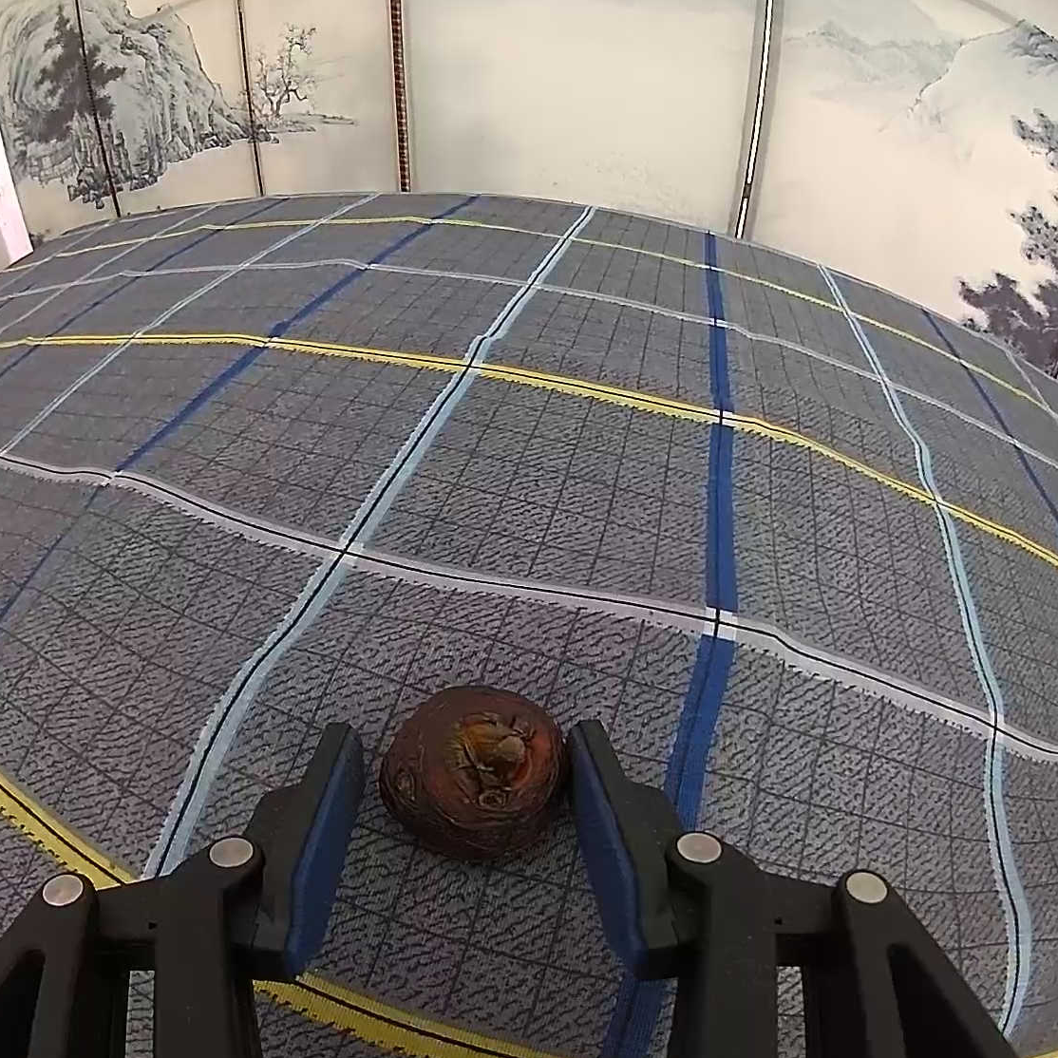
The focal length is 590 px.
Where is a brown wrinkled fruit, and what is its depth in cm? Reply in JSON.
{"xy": [476, 785], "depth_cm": 10.5}
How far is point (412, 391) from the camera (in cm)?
22.0
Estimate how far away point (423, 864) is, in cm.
11.1
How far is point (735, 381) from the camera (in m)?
0.229
